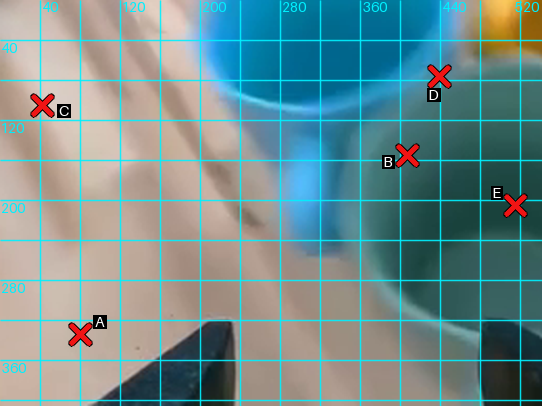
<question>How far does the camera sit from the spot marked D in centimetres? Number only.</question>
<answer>19.7</answer>
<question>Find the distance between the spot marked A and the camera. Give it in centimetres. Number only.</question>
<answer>35.4</answer>
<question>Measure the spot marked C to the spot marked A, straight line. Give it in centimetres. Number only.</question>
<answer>17.1</answer>
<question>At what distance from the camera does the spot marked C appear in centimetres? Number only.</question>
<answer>44.9</answer>
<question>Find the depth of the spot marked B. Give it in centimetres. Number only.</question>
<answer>20.2</answer>
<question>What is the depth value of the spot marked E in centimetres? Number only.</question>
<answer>23.5</answer>
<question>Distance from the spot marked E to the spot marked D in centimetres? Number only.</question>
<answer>6.6</answer>
